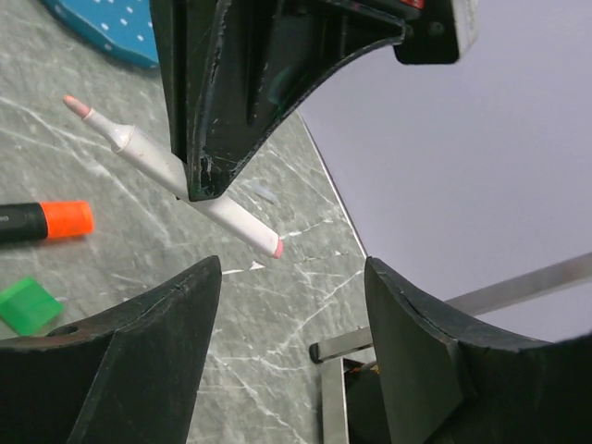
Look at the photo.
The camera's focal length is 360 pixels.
[request] what is distance of point (424, 388) to the camera
Report lengths in cm.
[reply] 7.0 cm.
[request] How distant is point (355, 409) from point (502, 137) in cm?
[reply] 46.2 cm.
[request] Of point (502, 137) and point (78, 144), which lies nearer to the camera?
[reply] Point (78, 144).
[request] Of point (200, 285) and point (297, 42), which has the smaller depth?
[reply] Point (200, 285).
